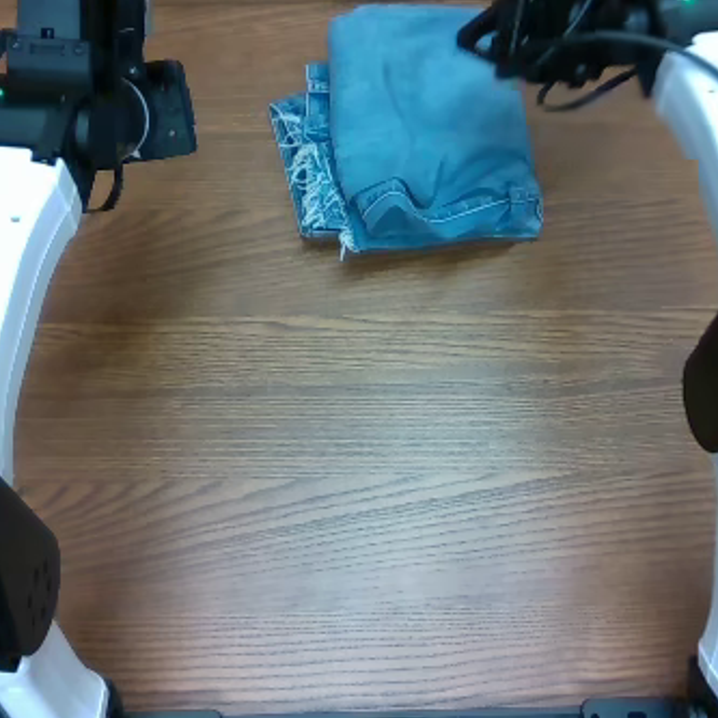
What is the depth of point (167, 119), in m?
0.70
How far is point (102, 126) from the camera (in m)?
0.56
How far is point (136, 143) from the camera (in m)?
0.67
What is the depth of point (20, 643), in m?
0.47
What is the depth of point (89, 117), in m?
0.54
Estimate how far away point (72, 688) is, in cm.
63.2
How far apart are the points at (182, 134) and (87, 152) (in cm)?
16.5
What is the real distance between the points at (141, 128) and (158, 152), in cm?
3.8
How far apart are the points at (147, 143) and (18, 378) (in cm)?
25.9
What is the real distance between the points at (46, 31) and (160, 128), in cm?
14.0
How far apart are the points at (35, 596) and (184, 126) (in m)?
0.35
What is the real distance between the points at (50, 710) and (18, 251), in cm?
28.8
